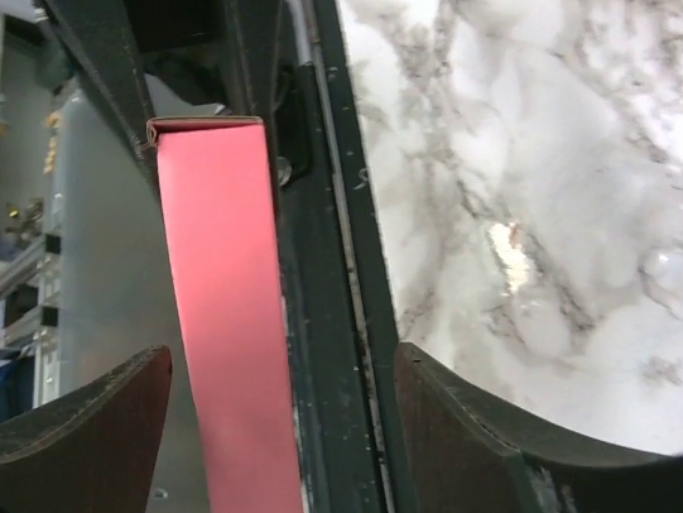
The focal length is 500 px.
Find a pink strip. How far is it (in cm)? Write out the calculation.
Position in the image: (215, 176)
Opposite edges: (188, 365), (286, 354)
Size in pixels = √((286 − 188)² + (365 − 354)²) = 99 px
Physical size ≈ 2.3 cm
Distance = focal length × physical size / size in pixels = 500 × 2.3 / 99 = 11.6 cm
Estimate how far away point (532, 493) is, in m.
0.06
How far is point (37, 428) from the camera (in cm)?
8.4
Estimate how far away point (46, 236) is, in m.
0.74
